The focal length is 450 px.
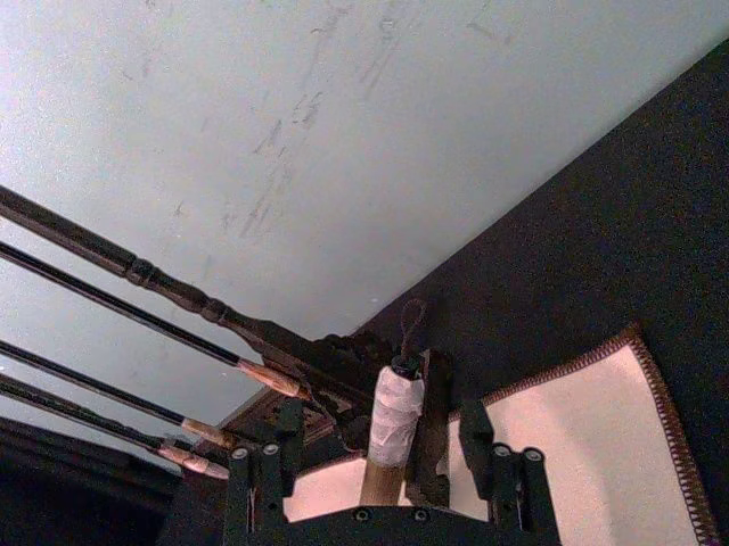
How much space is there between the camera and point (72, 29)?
0.301 meters

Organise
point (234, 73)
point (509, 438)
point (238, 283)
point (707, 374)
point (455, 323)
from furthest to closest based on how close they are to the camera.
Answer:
1. point (238, 283)
2. point (455, 323)
3. point (234, 73)
4. point (509, 438)
5. point (707, 374)

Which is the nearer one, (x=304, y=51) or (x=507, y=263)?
(x=304, y=51)

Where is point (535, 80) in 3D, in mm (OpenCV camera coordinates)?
(110, -123, 283)

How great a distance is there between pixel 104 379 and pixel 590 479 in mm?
738

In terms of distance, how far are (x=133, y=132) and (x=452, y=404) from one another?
32.0cm

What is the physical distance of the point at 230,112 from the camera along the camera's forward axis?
331 millimetres

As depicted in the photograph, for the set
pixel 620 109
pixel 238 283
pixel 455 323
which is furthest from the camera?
pixel 238 283

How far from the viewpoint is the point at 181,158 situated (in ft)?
1.209

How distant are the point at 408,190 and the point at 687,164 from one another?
185 mm

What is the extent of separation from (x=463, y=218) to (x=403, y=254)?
0.219ft

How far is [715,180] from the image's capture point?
20.9cm

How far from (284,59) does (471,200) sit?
0.173 meters

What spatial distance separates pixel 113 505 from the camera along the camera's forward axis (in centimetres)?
93.8

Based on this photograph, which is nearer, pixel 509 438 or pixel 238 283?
pixel 509 438

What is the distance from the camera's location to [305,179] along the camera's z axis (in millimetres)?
366

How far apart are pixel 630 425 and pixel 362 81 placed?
25.0 cm

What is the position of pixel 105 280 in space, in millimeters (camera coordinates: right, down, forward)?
(-294, 8, 511)

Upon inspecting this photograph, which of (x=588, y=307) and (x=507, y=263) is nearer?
(x=588, y=307)

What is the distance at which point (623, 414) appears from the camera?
0.190m

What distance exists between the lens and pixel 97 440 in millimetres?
938

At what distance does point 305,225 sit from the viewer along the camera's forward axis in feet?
1.324

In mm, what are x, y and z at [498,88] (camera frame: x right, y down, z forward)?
(89, -121, 290)
